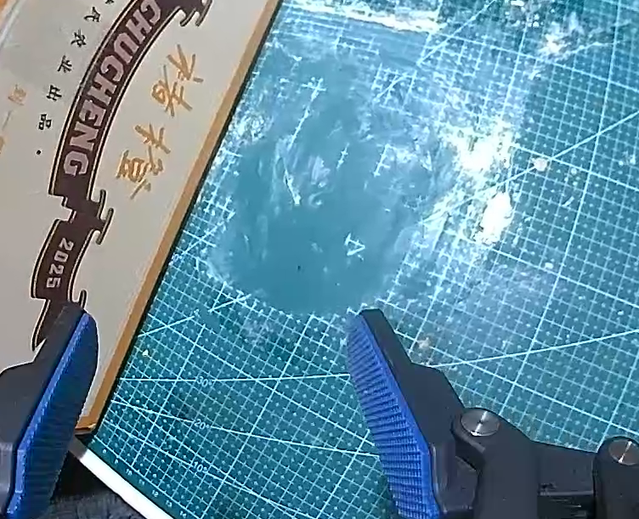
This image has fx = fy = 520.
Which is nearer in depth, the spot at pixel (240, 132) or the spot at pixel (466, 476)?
the spot at pixel (466, 476)
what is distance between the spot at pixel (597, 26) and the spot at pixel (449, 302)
around 158 mm
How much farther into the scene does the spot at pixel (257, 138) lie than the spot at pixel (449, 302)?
around 51 mm
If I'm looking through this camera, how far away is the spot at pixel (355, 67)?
around 267 mm
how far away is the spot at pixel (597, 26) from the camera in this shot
around 222 mm
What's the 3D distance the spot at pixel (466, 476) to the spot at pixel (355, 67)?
around 232 mm
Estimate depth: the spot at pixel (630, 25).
around 215 mm
